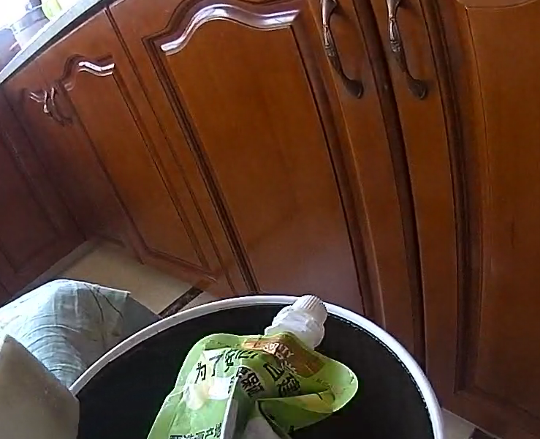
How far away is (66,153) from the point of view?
122.2 centimetres

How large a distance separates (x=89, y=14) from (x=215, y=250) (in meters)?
0.53

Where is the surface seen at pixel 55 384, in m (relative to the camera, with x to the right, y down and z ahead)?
(-0.086, 0.063, 0.158)

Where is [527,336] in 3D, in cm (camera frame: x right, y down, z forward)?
(30.7, 11.3, 45.8)

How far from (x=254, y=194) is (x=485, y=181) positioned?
38.6cm

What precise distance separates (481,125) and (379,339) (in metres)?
0.28

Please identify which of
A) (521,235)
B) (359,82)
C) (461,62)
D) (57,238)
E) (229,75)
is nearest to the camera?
(461,62)

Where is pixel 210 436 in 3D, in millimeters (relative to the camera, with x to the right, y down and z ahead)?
(-17, 64, 122)

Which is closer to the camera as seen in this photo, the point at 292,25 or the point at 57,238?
the point at 292,25

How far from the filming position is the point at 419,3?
360mm

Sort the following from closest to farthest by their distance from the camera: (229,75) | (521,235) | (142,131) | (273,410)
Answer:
(273,410)
(521,235)
(229,75)
(142,131)

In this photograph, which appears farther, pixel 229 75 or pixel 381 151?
pixel 229 75

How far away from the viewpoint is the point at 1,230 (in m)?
1.39

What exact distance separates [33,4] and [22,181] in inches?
45.95

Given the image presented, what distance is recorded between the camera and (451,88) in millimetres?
394

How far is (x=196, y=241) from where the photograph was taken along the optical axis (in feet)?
3.18

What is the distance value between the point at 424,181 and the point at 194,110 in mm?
381

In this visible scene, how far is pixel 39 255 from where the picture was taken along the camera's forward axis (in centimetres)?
149.6

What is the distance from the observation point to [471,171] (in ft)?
1.39

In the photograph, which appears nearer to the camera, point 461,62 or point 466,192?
point 461,62

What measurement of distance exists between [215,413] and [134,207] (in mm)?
1031

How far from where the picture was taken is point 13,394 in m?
0.13

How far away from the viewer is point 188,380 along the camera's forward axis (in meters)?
0.15
